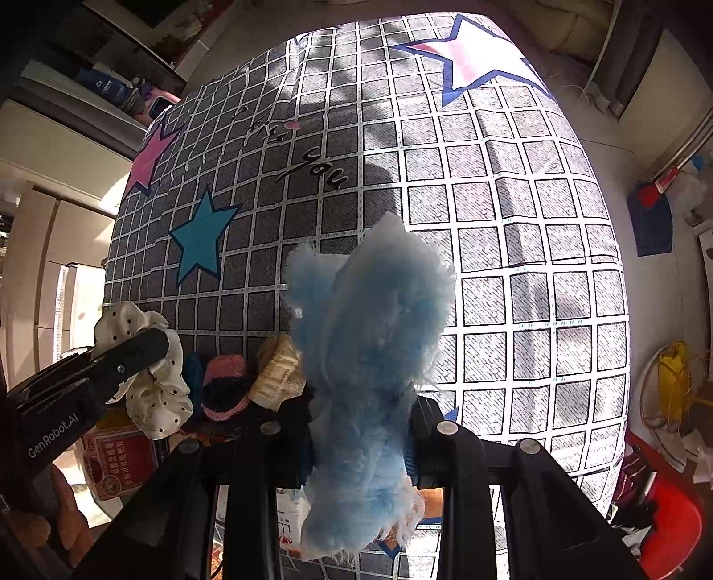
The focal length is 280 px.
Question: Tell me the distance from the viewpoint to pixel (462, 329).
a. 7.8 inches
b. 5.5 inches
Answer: a.

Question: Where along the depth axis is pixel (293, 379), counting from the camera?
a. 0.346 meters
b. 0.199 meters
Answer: b.

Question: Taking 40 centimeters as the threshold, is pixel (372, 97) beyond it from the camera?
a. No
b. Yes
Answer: a.

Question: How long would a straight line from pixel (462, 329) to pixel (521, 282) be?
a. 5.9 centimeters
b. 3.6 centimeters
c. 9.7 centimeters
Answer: a.

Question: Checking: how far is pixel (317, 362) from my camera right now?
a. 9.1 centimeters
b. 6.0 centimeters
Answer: a.

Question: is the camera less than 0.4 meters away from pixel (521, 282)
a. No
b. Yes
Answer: b.

